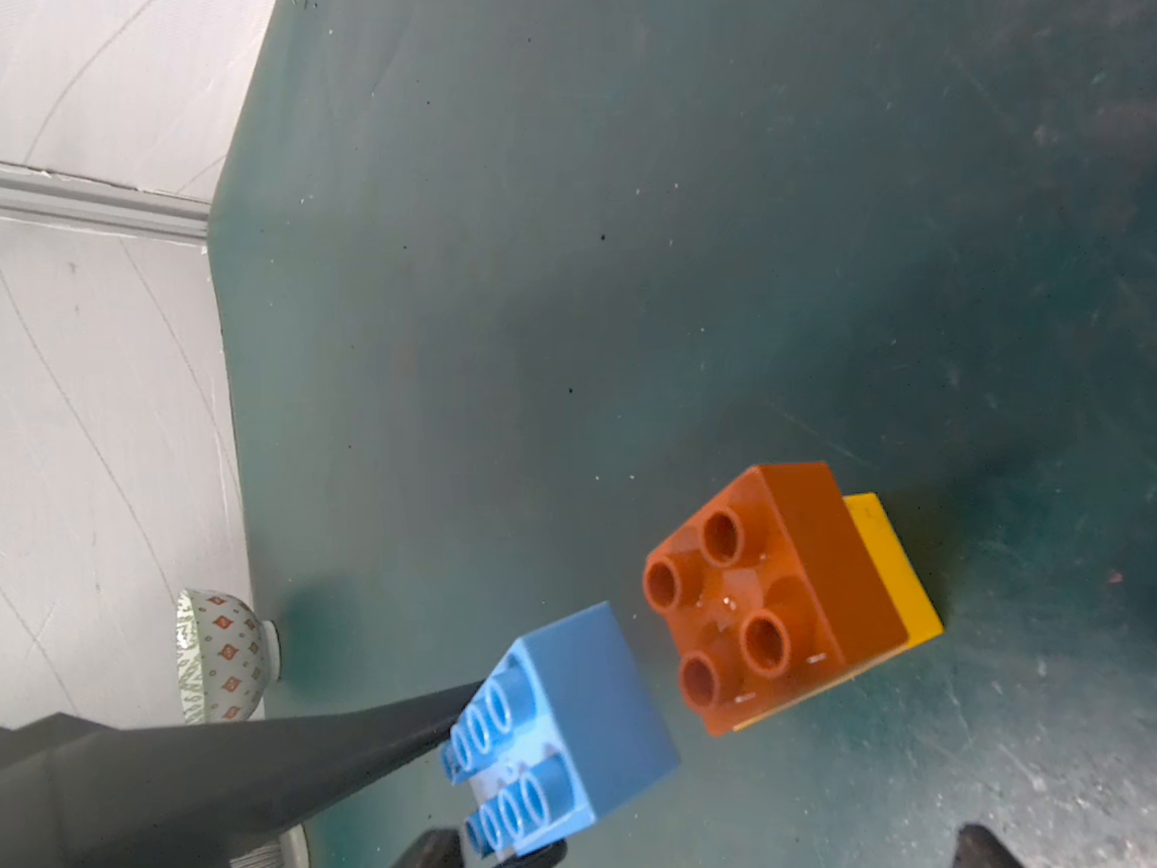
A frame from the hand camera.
Operator: Estimate the camera's range to the orange square brick at (767, 594). [m]
Robot: 0.102
Operator: will need to grip the orange square brick at (767, 594), how wide is it
[m]
Robot: 0.035
Operator: Tell me how far into the scene the blue brick at (559, 746) sits, measured from the camera. [m]
Robot: 0.118
